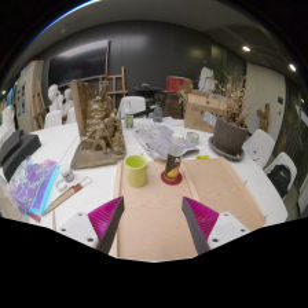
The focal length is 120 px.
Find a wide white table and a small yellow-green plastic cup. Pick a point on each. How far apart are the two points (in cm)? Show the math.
Wide white table: at (83, 193), depth ≈ 37.5 cm
Small yellow-green plastic cup: at (136, 170), depth ≈ 37.4 cm
Offset in the image plane ≈ 23.4 cm
Depth offset = 37.5 − 37.4 = 0.1 cm
Straight-line distance = √(offset in the image plane² + depth offset²) = √(23.4² + 0.1²) = 23.4 cm
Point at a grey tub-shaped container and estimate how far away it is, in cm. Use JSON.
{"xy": [228, 137], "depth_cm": 56.5}
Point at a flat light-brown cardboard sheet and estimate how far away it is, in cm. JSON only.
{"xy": [154, 213], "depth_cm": 34.3}
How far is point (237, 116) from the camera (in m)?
0.534
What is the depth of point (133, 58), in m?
1.750
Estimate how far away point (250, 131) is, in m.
3.152
